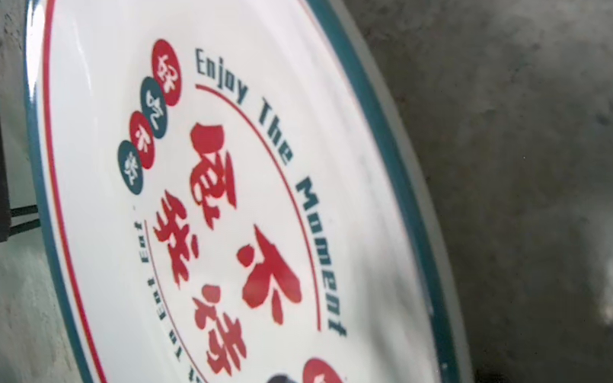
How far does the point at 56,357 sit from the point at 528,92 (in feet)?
1.24

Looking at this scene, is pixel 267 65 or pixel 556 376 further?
pixel 267 65

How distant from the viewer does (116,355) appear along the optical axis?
0.22 metres

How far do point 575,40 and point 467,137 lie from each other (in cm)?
2.4

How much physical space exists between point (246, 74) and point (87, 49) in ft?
0.26

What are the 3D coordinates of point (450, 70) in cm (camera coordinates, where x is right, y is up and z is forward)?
(2.6, 2.0, 8.6)

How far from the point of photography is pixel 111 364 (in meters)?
0.22

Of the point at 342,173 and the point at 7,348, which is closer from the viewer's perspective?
the point at 342,173

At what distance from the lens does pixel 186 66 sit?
13.9 centimetres

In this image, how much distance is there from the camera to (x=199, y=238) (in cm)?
16.1

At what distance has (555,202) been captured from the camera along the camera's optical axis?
7.7 centimetres

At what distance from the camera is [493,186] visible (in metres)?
0.09

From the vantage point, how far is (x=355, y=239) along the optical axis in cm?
10.6

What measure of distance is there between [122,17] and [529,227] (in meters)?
0.13

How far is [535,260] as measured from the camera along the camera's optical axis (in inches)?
3.27

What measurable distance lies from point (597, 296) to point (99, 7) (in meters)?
0.15

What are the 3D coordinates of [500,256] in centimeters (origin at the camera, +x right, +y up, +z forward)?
(3.4, -1.0, 8.8)

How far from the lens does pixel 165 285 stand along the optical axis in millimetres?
190

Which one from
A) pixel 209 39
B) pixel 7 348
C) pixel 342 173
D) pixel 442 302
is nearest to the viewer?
pixel 442 302

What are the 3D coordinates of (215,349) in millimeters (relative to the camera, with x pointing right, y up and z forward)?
(-26, -44, 171)

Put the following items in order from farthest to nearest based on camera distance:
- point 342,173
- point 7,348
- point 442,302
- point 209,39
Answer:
point 7,348 → point 209,39 → point 342,173 → point 442,302

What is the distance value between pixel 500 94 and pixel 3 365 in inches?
24.35

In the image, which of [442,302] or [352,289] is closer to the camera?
[442,302]
